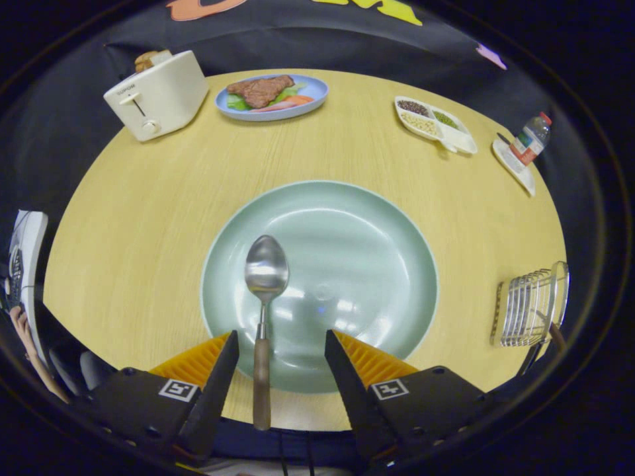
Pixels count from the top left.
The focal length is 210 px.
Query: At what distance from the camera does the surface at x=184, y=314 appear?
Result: 6.6 inches.
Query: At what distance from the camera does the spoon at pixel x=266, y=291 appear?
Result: 6.9 inches.
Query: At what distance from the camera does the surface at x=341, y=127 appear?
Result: 11.4 inches.
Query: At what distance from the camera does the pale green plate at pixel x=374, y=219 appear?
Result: 8.2 inches.
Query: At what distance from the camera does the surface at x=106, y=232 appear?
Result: 7.7 inches.
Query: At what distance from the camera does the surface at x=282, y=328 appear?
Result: 6.7 inches.
